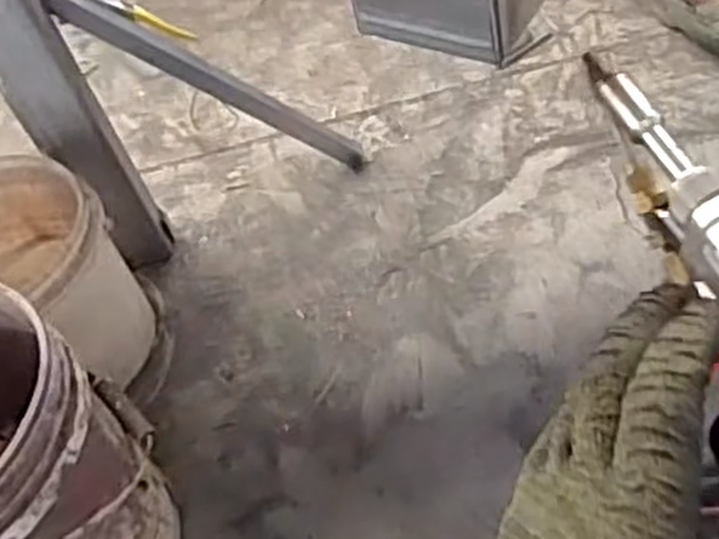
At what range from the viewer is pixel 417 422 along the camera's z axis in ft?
3.776

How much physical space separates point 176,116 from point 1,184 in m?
0.403

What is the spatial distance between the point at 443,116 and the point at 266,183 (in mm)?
311

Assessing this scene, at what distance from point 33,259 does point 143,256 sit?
142mm

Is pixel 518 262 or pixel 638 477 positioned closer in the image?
pixel 638 477

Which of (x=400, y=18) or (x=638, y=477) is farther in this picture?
(x=400, y=18)

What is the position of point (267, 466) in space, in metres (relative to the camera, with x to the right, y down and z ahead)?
(-0.102, 0.237, 1.156)

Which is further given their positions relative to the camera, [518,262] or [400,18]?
[518,262]

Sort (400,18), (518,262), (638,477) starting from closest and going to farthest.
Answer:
(638,477), (400,18), (518,262)

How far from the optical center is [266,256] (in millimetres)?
1354

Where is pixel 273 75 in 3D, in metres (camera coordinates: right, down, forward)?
(-0.147, -0.357, 1.595)

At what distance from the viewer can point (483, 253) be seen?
1269 millimetres

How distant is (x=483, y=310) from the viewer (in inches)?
47.89

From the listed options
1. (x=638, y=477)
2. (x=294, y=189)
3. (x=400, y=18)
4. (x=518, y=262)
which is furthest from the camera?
(x=294, y=189)

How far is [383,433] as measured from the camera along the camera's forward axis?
1.146 metres

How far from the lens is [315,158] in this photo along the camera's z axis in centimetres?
144.6

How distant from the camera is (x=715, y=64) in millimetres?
1388

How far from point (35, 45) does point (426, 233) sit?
0.568 m

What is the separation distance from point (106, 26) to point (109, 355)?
0.418 meters

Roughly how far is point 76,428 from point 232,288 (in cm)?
47.2

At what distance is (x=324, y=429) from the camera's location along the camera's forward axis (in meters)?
1.158

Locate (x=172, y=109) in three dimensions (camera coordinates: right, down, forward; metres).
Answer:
(-0.316, -0.290, 1.593)

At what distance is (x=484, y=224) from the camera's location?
1292 millimetres
